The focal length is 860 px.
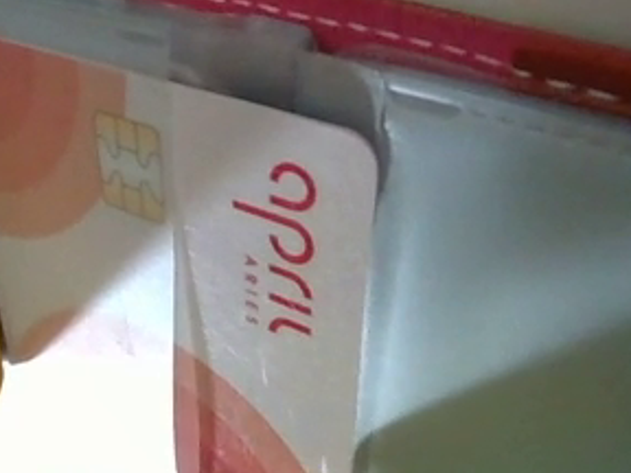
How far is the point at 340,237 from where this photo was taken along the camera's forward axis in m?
0.082

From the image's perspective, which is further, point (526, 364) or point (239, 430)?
point (239, 430)

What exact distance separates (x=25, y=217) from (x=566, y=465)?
0.218ft

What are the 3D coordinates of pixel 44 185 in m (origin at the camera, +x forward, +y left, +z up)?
(0.099, 0.032, 0.006)

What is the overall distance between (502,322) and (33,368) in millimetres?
70

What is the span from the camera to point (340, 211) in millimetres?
80

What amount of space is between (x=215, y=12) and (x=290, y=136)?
0.014 meters

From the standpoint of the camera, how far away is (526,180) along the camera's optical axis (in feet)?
0.233

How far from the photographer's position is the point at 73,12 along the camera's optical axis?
0.085 m

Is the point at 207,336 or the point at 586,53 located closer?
the point at 586,53

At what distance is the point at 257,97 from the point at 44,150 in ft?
0.102

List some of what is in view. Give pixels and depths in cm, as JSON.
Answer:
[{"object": "credit card", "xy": [237, 263], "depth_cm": 8.9}]

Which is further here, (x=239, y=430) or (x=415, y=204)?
(x=239, y=430)

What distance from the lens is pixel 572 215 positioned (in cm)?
7.1

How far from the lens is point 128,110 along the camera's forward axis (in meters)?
0.087

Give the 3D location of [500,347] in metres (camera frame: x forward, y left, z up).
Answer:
(0.080, -0.016, -0.010)

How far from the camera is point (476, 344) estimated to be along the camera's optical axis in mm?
81

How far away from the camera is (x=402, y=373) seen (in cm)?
8.7
